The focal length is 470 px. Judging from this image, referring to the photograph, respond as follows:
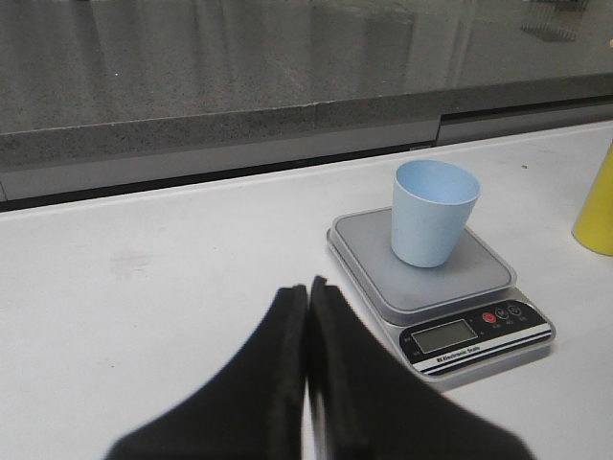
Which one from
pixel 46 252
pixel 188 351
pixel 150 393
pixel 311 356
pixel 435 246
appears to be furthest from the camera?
pixel 46 252

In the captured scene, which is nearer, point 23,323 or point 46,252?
point 23,323

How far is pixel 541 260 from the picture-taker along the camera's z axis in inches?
20.75

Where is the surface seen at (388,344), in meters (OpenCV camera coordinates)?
(0.070, 0.117, 0.408)

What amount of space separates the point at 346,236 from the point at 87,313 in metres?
0.253

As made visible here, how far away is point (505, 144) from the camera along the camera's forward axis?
76.4 centimetres

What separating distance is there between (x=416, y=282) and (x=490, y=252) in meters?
0.097

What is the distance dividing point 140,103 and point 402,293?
0.386 m

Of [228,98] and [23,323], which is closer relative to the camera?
[23,323]

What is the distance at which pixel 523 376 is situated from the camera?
397 millimetres

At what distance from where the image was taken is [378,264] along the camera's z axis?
1.474 feet

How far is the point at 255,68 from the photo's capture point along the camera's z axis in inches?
27.81

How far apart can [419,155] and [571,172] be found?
0.722 ft

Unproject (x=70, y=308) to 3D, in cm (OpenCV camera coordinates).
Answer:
(-21.6, 9.0, 43.1)

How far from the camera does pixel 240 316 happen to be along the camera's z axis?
43.3 cm

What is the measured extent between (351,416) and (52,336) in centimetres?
41.6

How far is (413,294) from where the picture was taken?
0.419 metres

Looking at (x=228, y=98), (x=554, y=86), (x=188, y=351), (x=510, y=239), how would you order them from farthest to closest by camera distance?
(x=554, y=86) > (x=228, y=98) > (x=510, y=239) > (x=188, y=351)

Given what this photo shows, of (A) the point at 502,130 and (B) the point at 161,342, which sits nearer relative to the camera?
(B) the point at 161,342

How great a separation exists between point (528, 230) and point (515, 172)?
0.466 ft

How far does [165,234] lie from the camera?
524 millimetres

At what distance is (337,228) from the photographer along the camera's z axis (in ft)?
1.611

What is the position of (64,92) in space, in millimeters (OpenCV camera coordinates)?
(-302, -145, 590)
